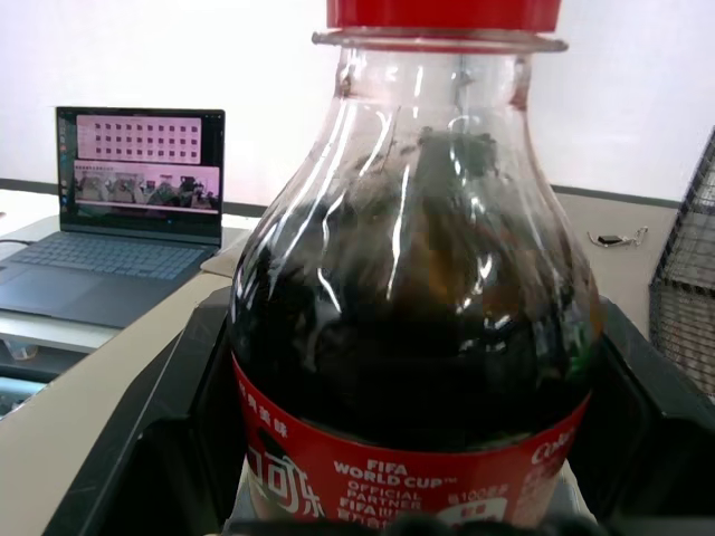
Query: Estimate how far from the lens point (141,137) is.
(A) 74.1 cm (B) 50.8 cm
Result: A
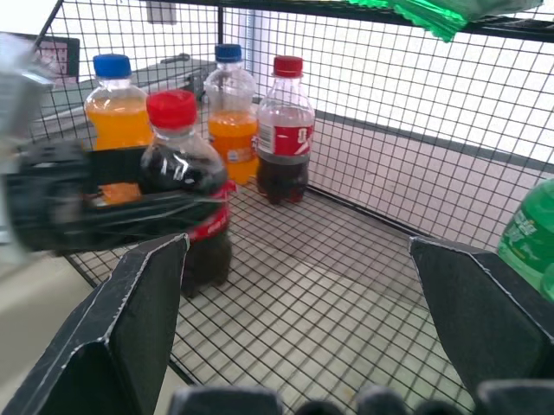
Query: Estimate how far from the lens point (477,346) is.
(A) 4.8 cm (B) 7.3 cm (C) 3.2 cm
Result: B
